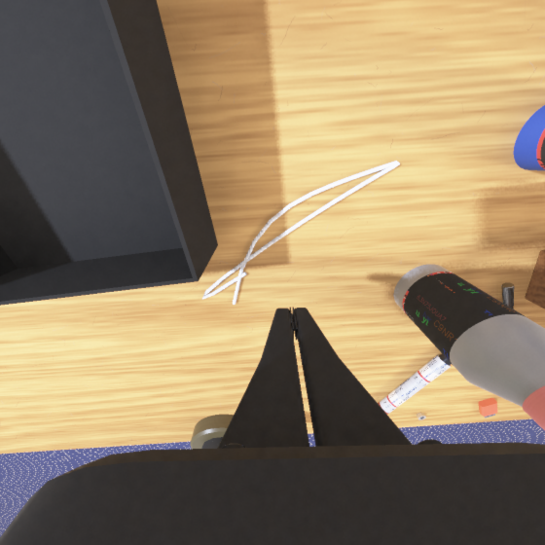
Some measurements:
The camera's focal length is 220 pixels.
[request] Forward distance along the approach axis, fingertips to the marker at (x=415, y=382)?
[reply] about 3 inches
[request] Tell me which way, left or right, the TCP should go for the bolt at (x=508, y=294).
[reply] right
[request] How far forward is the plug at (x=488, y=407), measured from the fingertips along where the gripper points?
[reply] about 4 inches
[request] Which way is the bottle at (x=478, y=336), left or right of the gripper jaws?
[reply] right
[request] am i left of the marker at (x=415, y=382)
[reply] yes
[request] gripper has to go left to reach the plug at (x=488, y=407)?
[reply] no
